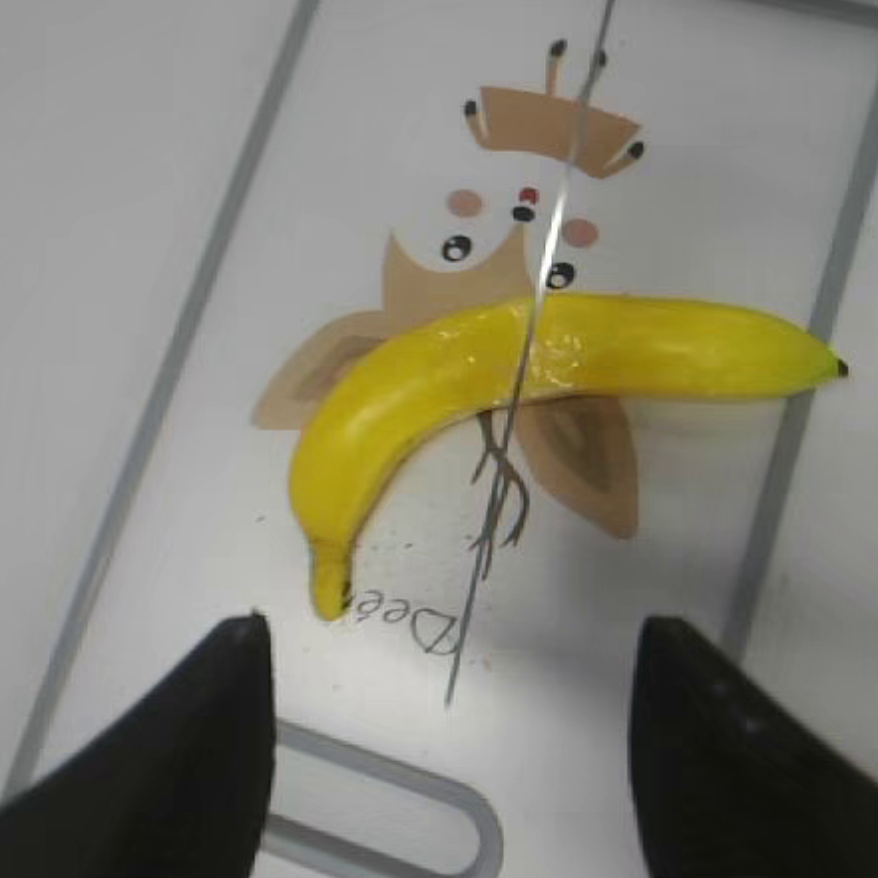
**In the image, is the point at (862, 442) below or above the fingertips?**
above

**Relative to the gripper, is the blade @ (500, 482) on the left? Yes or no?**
no

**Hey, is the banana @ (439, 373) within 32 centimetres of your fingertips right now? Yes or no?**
yes

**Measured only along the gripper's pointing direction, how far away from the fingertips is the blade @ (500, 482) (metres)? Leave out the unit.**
0.207

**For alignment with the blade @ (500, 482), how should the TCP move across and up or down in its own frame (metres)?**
right: 0.019 and down: 0.061

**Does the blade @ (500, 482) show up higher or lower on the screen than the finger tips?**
higher

